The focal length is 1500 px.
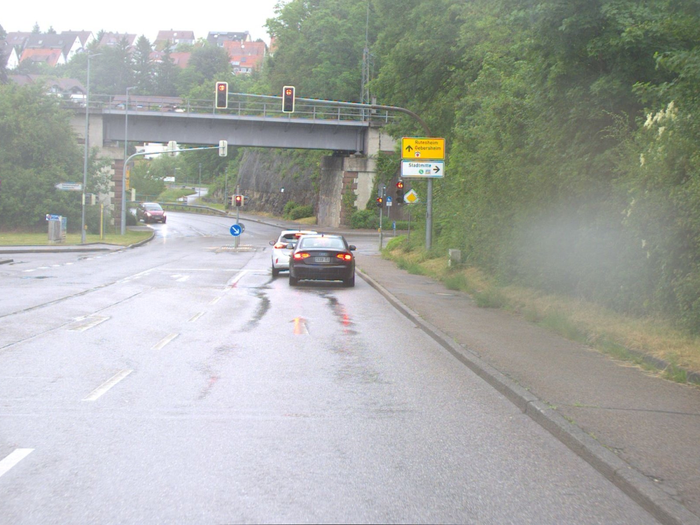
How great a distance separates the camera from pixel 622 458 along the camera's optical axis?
9.89 meters

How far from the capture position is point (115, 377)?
1555 centimetres

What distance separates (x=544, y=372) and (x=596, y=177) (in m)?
11.4

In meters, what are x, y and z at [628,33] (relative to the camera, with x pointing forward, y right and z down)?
(26.63, 4.94, -4.03)

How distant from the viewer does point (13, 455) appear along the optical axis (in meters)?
10.1

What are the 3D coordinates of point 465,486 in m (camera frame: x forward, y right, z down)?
(9.27, 0.71, 1.37)

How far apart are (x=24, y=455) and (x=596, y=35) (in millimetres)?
19636

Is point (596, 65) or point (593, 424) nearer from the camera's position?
point (593, 424)

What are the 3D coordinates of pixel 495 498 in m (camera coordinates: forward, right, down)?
(8.77, 0.85, 1.37)

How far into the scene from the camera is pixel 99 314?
86.3 feet

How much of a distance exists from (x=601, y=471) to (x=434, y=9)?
58.1 meters

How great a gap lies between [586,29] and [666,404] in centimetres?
1411

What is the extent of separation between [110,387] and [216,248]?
200 ft

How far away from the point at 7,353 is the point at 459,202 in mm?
37200

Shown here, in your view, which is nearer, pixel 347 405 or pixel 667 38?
pixel 347 405

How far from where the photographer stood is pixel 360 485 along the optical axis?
9097mm

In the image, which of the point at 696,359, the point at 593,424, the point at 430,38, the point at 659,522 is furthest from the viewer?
the point at 430,38

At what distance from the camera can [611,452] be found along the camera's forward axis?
33.0ft

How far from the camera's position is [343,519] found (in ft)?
26.2

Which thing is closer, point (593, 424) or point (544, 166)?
point (593, 424)

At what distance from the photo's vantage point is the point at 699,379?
16156mm

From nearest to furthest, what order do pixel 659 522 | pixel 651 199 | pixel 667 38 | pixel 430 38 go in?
pixel 659 522 → pixel 651 199 → pixel 667 38 → pixel 430 38

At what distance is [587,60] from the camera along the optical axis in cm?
2788
